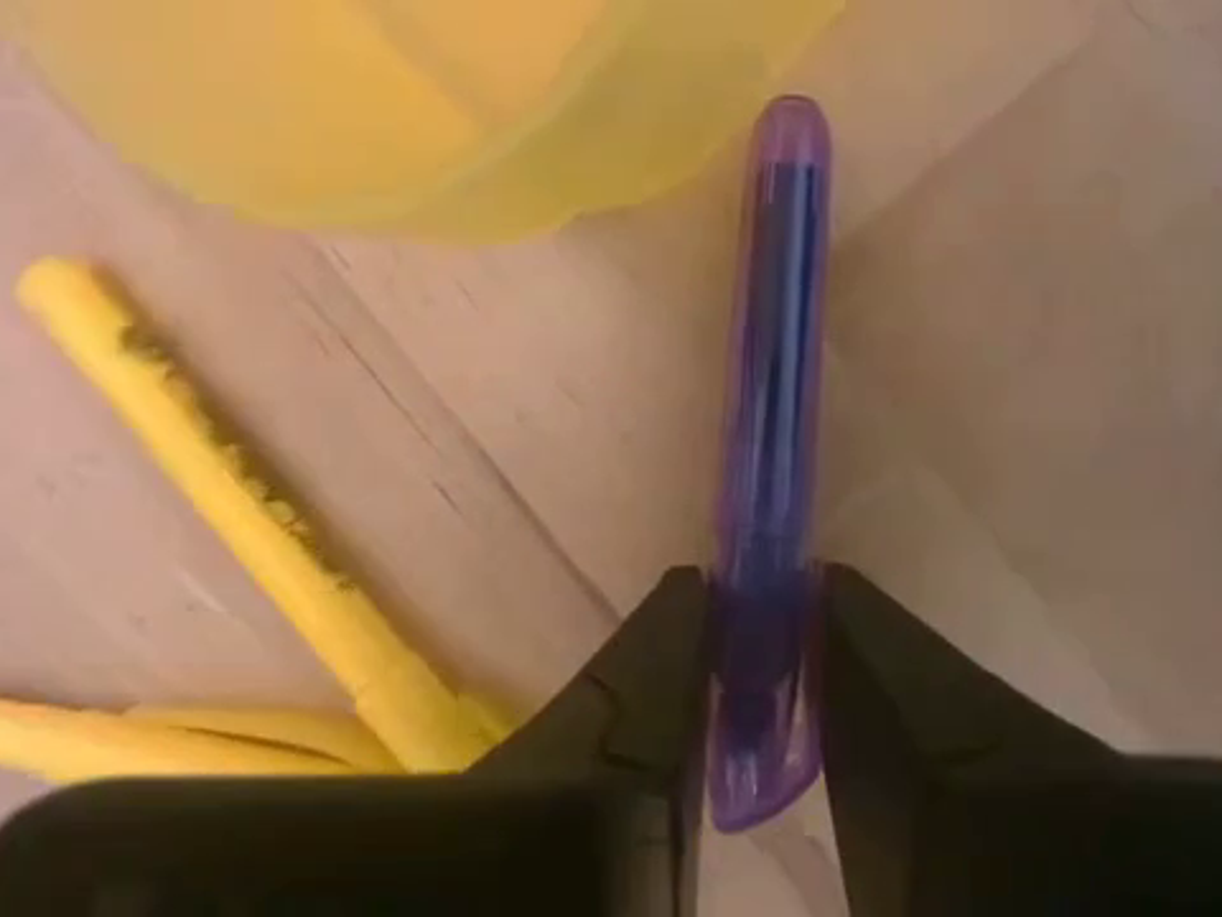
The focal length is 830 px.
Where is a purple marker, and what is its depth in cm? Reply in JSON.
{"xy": [765, 576], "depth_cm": 10.0}
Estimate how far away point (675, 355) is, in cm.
11.2
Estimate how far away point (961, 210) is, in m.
0.10
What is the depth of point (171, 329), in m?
0.12
